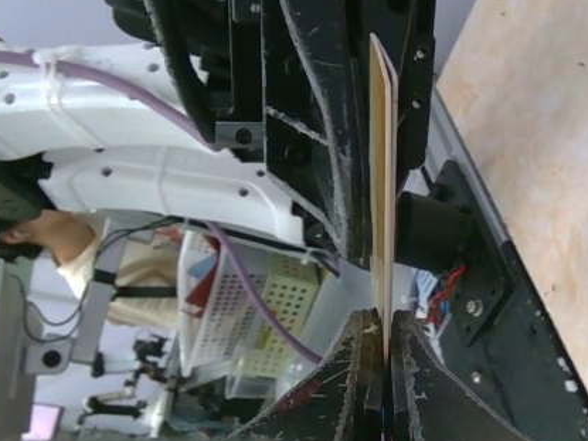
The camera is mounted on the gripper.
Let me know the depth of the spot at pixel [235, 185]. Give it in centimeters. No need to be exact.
48 centimeters
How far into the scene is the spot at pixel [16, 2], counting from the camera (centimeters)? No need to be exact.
72 centimeters
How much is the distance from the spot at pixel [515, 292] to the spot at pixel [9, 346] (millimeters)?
563 millimeters
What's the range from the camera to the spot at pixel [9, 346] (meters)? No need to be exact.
0.73 meters
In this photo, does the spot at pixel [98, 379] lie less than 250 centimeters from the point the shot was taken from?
no
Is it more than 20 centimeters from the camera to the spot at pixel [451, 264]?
yes
